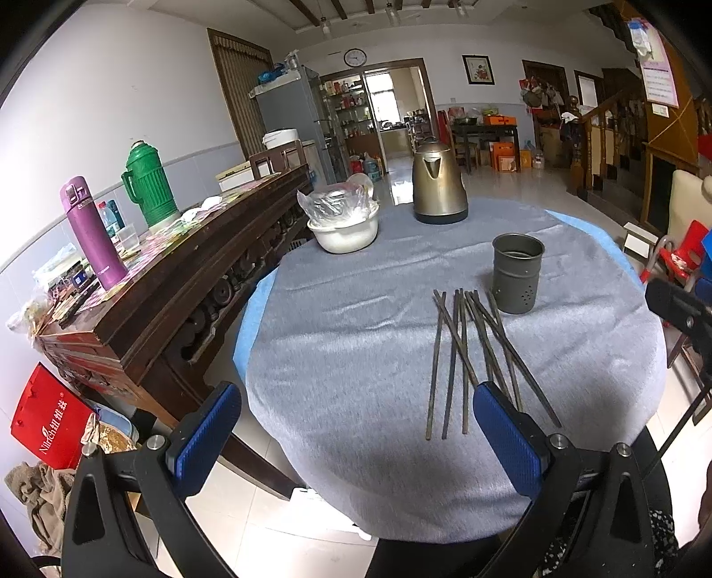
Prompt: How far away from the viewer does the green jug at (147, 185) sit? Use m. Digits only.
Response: 0.621

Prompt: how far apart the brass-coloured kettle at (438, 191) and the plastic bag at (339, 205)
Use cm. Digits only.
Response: 26.1

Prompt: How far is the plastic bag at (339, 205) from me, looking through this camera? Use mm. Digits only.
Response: 583

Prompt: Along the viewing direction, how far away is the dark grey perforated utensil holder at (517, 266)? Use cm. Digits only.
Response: 32.0

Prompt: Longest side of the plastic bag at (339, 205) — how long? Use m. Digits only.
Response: 0.153

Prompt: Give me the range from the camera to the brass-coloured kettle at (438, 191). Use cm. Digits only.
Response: 63.2

